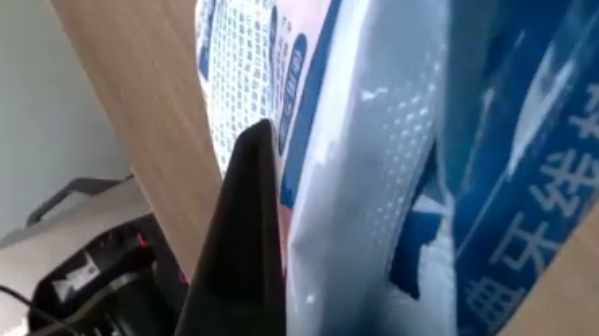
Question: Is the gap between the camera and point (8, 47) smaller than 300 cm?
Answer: yes

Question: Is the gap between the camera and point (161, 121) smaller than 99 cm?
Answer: yes

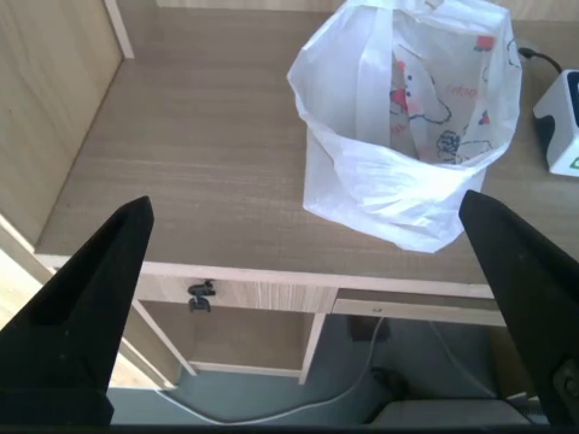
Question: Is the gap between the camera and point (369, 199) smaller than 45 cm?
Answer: yes

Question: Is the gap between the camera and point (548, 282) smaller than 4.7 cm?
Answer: no

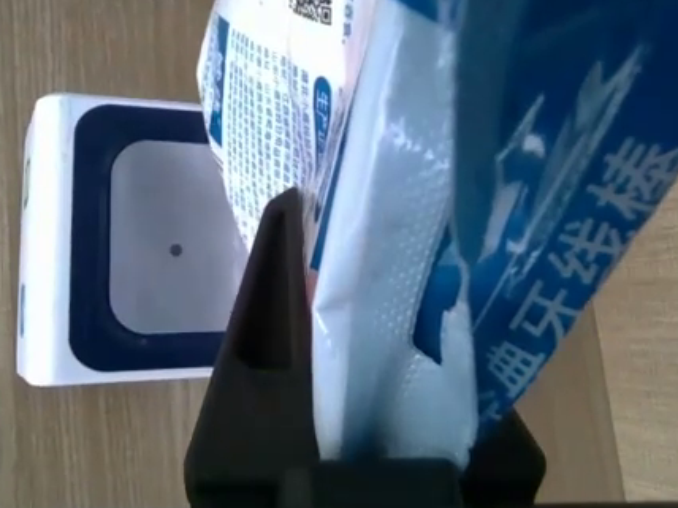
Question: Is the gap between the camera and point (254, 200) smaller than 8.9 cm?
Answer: no

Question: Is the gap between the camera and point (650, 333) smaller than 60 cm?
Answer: yes

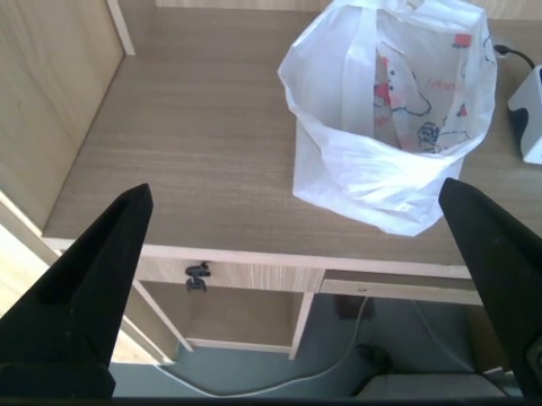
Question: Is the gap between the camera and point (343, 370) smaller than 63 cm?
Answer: no

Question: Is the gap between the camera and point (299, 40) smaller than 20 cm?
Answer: no

